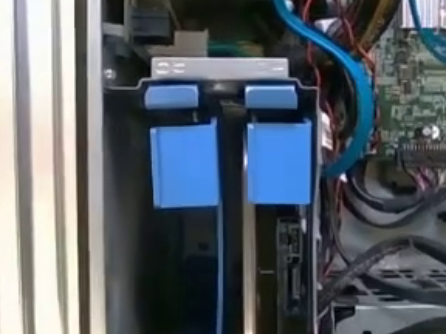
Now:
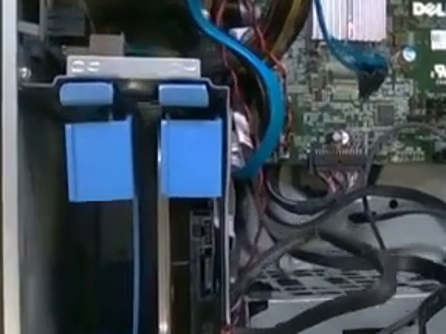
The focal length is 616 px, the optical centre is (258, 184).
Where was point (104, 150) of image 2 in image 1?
[189, 155]
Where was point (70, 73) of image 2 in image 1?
[155, 75]
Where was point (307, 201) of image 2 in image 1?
[395, 199]
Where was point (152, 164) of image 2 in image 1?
[237, 166]
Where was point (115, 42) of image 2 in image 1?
[199, 40]
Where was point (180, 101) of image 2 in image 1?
[267, 103]
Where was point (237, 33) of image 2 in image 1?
[323, 25]
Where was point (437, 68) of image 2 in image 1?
out of view
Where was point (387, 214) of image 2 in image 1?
out of view
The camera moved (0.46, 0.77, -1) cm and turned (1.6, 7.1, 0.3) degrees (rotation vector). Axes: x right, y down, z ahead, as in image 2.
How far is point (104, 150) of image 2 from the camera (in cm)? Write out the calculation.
Match in image 1: (189, 155)
Lens distortion: small
Without the rotation = (189, 155) rotated by (-1.6, -7.1, -0.3) degrees = (110, 172)
Disparity in y = 172 - 150 = 22 px
Pixels from centre = 172 - 184 = -12 px
Depth = (focal length * move down - pixels from centre * move ahead) / disparity = (616 * 0.77 - (-12) * (-1)) / 22 = (474.32 - 12) / 22 = 462.32 / 22 = 21.0 cm
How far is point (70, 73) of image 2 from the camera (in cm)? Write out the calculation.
Match in image 1: (155, 75)
Lens distortion: small
Without the rotation = (155, 75) rotated by (-1.6, -7.1, -0.3) degrees = (75, 91)
Disparity in y = 91 - 73 = 18 px
Pixels from centre = 91 - 184 = -93 px
Depth = (focal length * move down - pixels from centre * move ahead) / disparity = (616 * 0.77 - (-93) * (-1)) / 18 = (474.32 - 93) / 18 = 381.32 / 18 = 21.2 cm
